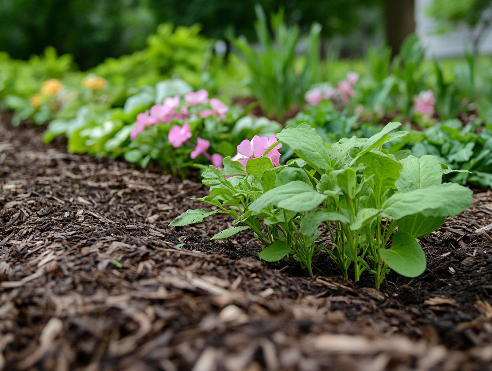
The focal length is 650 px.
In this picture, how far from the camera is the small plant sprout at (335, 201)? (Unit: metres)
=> 0.637 metres.
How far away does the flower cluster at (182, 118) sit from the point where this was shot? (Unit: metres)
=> 1.037 metres.
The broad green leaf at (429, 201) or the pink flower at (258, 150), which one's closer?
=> The broad green leaf.
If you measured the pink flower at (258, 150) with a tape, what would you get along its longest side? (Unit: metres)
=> 0.056 metres.
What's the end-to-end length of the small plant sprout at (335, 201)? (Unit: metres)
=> 0.302 metres.
